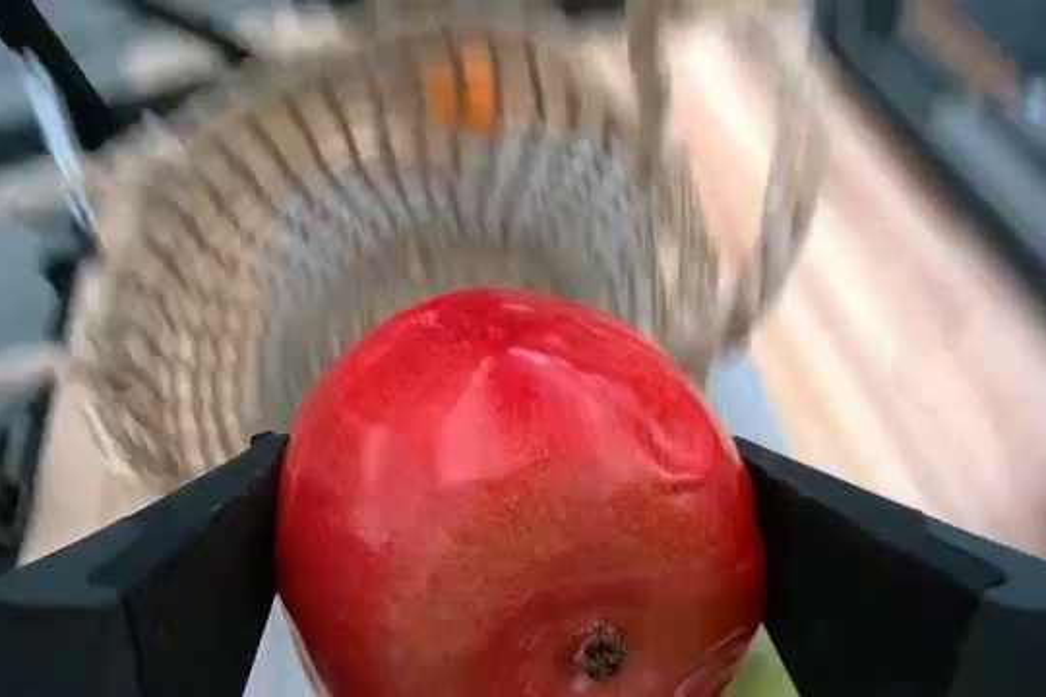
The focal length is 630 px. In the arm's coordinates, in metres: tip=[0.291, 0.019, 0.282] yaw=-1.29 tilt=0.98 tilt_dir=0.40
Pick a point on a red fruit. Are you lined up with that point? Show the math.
Red fruit: at (516, 506)
Where the gripper would land if it went straight down: (513, 458)
Gap right in the image: about 0.001 m
Gap up in the image: about -0.020 m
Image right, in the arm's axes = (cos(yaw), sin(yaw)) = (cos(-1.29), sin(-1.29)) = (0.277, -0.961)
Image up, in the arm's axes = (-sin(yaw), cos(yaw)) = (0.961, 0.277)
Move = gap right * image right + gap up * image up = 0.001 * (0.277, -0.961) + (-0.020) * (0.961, 0.277) = (-0.019, -0.007) m
New position = tip + move = (0.291, 0.019) + (-0.019, -0.007) = (0.272, 0.012) m
Length of the move = sqrt((-0.019)^2 + (-0.007)^2) = 0.02025 m
Lined up (within 0.02 m)? 0.02025 >= 0.02, so no
